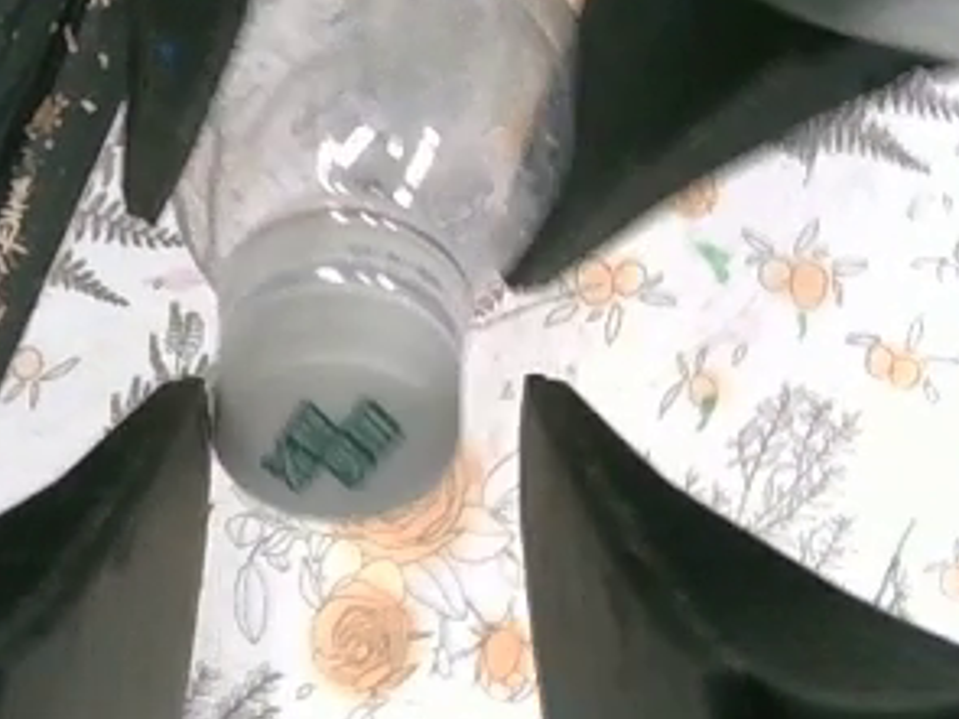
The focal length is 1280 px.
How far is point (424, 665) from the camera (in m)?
0.339
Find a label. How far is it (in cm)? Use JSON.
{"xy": [323, 444], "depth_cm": 14.7}
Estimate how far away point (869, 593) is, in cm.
34.8
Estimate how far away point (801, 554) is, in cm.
34.9
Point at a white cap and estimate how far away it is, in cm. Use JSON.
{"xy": [336, 379], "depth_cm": 14.1}
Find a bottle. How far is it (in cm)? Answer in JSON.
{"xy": [372, 167], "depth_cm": 16.4}
